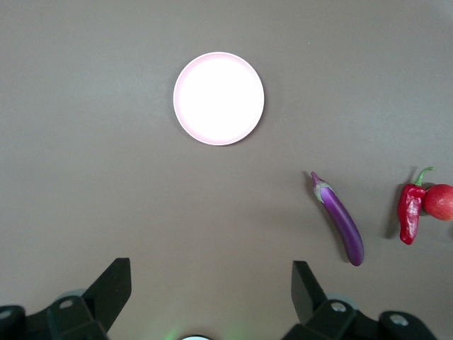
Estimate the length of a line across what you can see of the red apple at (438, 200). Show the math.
True size ~ 7.4 cm
Edges: (438, 184), (438, 218)
Apparent size = 218 - 184 = 34 px
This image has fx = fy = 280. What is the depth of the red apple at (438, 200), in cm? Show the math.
Distance from the camera = focal length * true size / apparent size = 280 * 7.4 / 34 = 60.9 cm
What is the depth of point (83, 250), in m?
0.69
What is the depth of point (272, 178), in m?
0.65
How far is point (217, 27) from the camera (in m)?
0.60
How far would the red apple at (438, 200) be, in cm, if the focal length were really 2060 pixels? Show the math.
Distance from the camera = focal length * true size / apparent size = 2060 * 7.4 / 34 = 448.4 cm
